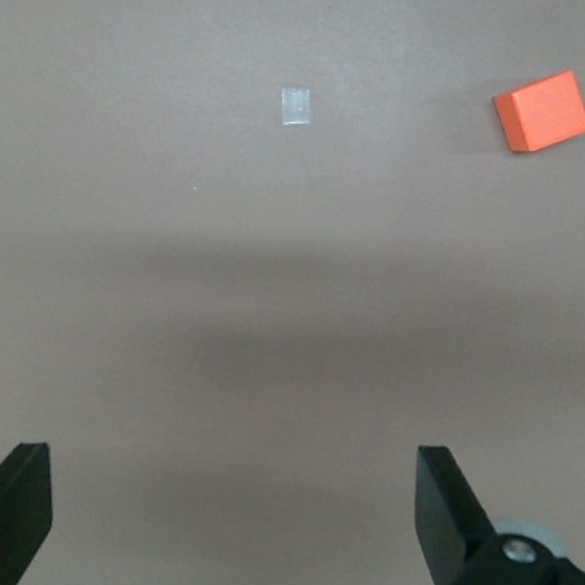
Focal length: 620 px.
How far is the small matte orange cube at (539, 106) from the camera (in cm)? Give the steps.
Real span ≈ 4.8 cm
Edges: (532, 84), (552, 143)
Apparent span = √((552 - 532)² + (143 - 84)²) = 62 px
Distance = focal length · real span / apparent span = 620 · 4.8 / 62 = 48.0 cm
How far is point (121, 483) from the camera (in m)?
0.586
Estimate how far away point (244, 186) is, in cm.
54.6
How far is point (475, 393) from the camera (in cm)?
55.8
